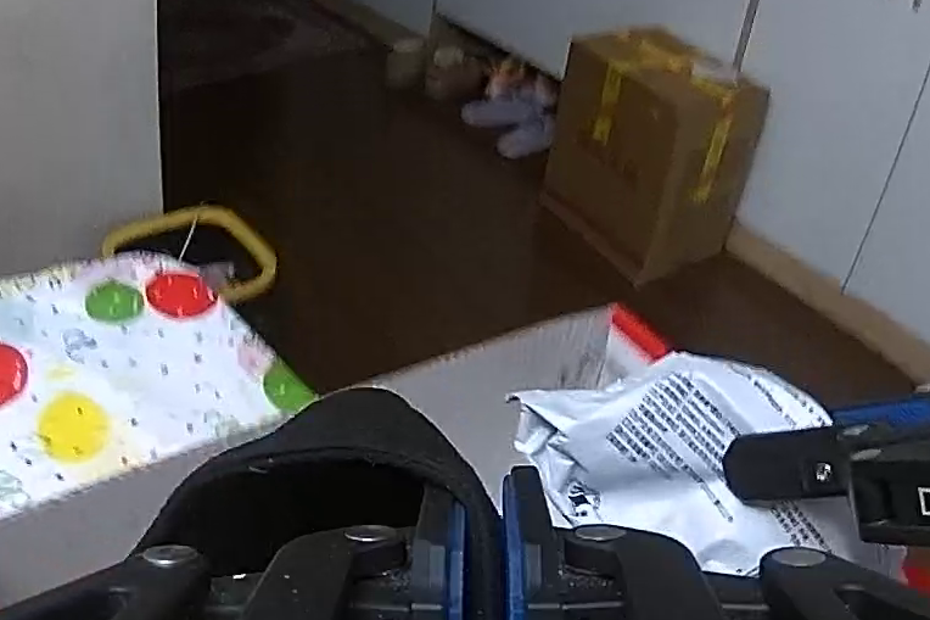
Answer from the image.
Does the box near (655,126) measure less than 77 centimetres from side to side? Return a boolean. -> True
